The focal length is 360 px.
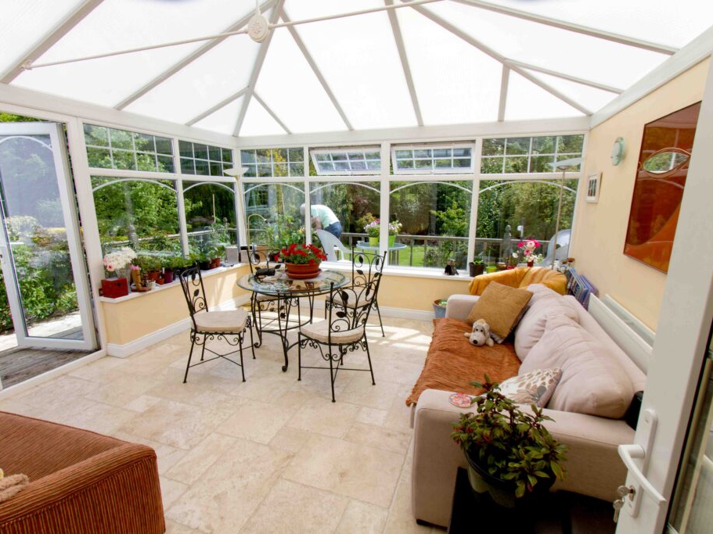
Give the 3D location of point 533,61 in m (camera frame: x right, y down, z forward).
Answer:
(1.44, -1.68, 2.95)

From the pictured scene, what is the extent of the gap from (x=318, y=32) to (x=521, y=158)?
8.38 feet

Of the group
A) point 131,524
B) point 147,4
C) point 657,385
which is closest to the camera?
point 657,385

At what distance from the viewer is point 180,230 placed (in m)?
4.37

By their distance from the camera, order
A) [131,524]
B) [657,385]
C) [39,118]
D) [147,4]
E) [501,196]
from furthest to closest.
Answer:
1. [501,196]
2. [39,118]
3. [147,4]
4. [131,524]
5. [657,385]

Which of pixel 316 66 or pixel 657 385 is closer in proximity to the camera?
pixel 657 385

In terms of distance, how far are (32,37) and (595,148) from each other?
4589mm

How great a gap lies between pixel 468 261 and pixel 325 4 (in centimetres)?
313

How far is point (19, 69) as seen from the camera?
2.54 metres

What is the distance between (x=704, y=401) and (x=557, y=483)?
1.02 m

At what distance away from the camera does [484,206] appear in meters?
4.37

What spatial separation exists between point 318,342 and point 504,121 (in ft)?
10.3

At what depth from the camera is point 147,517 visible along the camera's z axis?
4.81ft

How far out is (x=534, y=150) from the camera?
159 inches

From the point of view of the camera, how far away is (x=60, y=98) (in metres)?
3.01

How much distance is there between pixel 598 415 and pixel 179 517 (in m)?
2.04

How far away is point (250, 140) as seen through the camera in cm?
506

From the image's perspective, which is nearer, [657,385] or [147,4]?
[657,385]

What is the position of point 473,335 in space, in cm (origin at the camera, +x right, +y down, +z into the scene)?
(94, 55, 289)

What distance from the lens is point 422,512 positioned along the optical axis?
68.2 inches

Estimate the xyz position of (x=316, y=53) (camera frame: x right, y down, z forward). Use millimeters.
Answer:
(-370, -1967, 3288)

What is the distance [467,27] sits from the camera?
107 inches

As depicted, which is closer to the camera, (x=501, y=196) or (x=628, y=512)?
(x=628, y=512)
